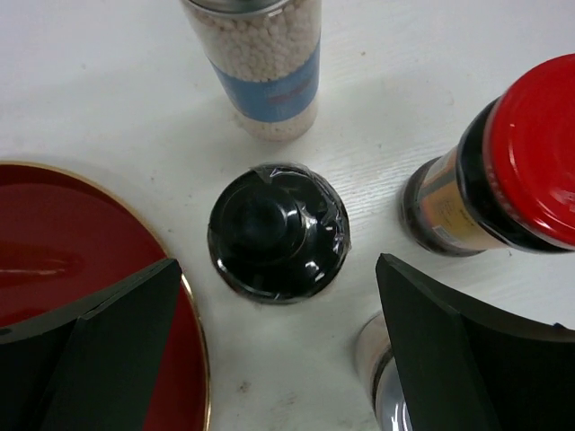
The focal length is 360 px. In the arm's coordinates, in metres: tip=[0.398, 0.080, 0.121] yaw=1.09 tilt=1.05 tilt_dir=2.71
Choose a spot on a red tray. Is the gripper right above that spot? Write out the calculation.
Red tray: pixel (54, 243)
Going straight down, the gripper lands at: (277, 264)
Offset right in the image ≈ -0.176 m
Offset up in the image ≈ 0.022 m
Image right, in the arm's axes = (cos(yaw), sin(yaw)) = (cos(1.09), sin(1.09)) = (0.462, 0.887)
Image up, in the arm's axes = (-sin(yaw), cos(yaw)) = (-0.887, 0.462)
Move = offset right · image right + offset up · image up = -0.176 · (0.462, 0.887) + 0.022 · (-0.887, 0.462) = (-0.101, -0.146) m
Target = tip + move = (0.398, 0.080) + (-0.101, -0.146) = (0.297, -0.066) m
Distance to move = √((-0.101)² + (-0.146)²) = 0.178 m
Lined up (within 0.02 m)? 0.178 ≥ 0.02, so no
